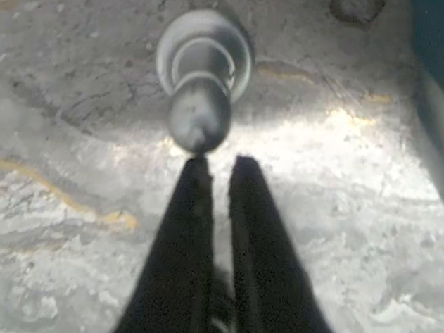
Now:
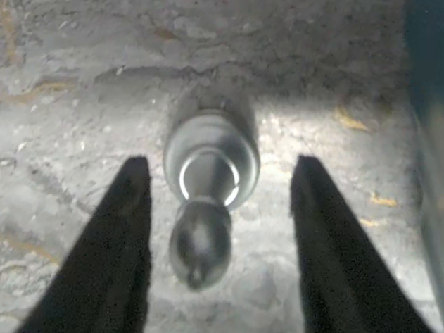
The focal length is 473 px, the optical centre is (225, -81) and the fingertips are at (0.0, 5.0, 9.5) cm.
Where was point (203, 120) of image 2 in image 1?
[196, 18]
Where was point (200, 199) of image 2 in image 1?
[197, 75]
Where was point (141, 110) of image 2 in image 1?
[130, 13]
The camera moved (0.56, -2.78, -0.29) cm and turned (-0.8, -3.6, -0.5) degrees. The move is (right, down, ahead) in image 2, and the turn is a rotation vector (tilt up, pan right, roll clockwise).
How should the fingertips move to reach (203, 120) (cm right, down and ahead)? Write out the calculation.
In image 1: (196, 18)
Lens distortion: small
Without the rotation = (196, 18) rotated by (0.8, 3.6, 0.5) degrees = (225, 11)
Parallax in y = 11 − 120 = -109 px
Pixels from centre = 11 − (-81) = 92 px
Depth = (focal length × move down − pixels from centre × move ahead) ÷ parallax = (473 × (-2.78) − 92 × (-0.29)) ÷ (-109) = (-1314.94 − (-26.68)) ÷ (-109) = -1288.26 ÷ (-109) = 11.8 cm
Right of the camera ≈ -0.5 cm
Down from the camera ≈ 4.7 cm
From the fingertips = (right, down, depth) − fingertips = (-0.5, 4.7, 11.8) − (0.0, 5.0, 9.5) = (-0.5, -0.3, 2.3) cm
Between the fingers? no
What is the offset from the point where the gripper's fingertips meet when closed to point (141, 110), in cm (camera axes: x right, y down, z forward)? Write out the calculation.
In image 1: (130, 13)
Lens distortion: small
Without the rotation = (130, 13) rotated by (0.8, 3.6, 0.5) degrees = (160, 5)
Parallax in y = 5 − 110 = -105 px
Pixels from centre = 5 − (-81) = 86 px
Depth = (focal length × move down − pixels from centre × move ahead) ÷ parallax = (473 × (-2.78) − 86 × (-0.29)) ÷ (-105) = (-1314.94 − (-24.94)) ÷ (-105) = -1290 ÷ (-105) = 12.3 cm
Right of the camera ≈ -2.2 cm
Down from the camera ≈ 4.7 cm
From the fingertips = (right, down, depth) − fingertips = (-2.2, 4.7, 12.3) − (0.0, 5.0, 9.5) = (-2.2, -0.3, 2.8) cm
Between the fingers? no
